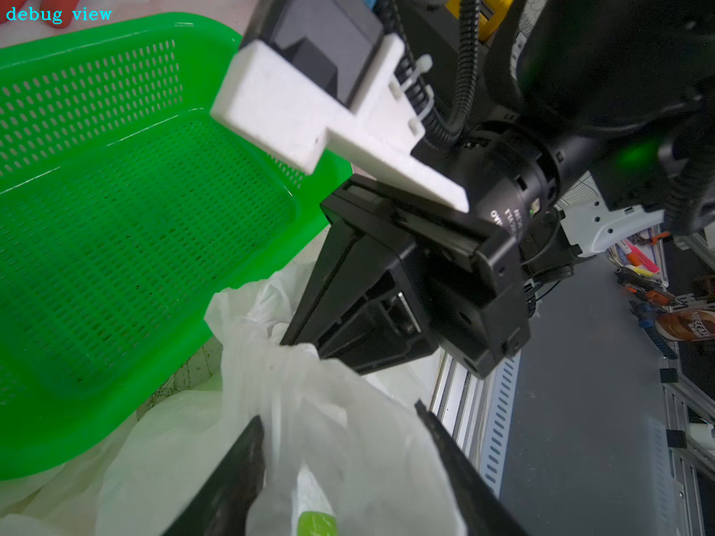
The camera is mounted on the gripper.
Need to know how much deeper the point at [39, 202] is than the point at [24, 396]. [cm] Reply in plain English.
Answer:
Roughly 5.6 centimeters farther from the camera.
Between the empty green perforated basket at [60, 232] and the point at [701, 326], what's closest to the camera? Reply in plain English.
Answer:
I'd say the empty green perforated basket at [60, 232].
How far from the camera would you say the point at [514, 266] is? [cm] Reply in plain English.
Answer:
The camera is 10.7 centimeters from the point at [514, 266].
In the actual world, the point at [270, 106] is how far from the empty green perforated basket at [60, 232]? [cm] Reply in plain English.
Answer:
About 33.5 centimeters, straight-line.
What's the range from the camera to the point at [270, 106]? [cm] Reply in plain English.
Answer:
I'd say 7.4 centimeters.
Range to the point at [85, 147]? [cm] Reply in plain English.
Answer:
It's roughly 30.3 centimeters from the lens.
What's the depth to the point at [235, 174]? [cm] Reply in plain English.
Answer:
About 38.0 centimeters.
